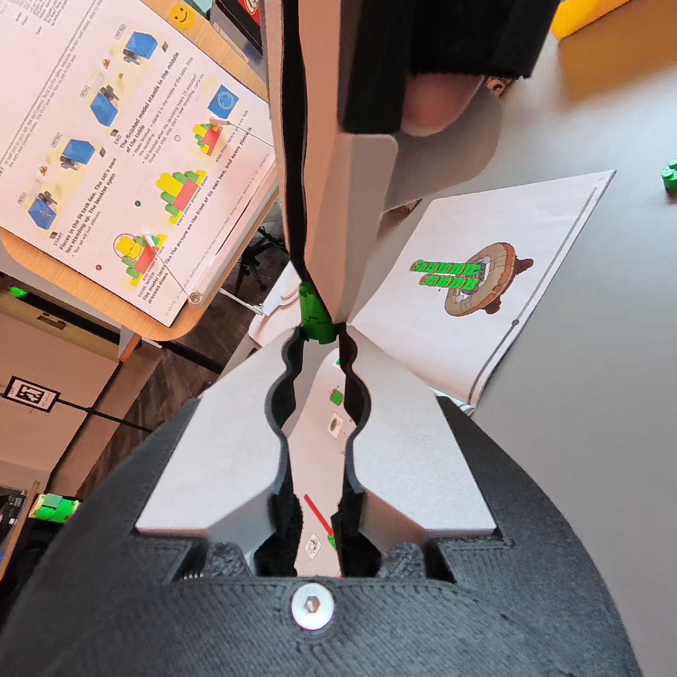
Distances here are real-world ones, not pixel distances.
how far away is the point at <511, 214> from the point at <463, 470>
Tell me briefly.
About 0.300 m.
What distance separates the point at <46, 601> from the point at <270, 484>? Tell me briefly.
That's roughly 0.038 m.
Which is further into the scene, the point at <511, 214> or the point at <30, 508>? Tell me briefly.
It would be the point at <30, 508>.
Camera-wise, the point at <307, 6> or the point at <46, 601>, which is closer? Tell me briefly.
The point at <46, 601> is closer.
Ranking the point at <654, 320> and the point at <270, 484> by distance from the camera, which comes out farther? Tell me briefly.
I'd go with the point at <654, 320>.
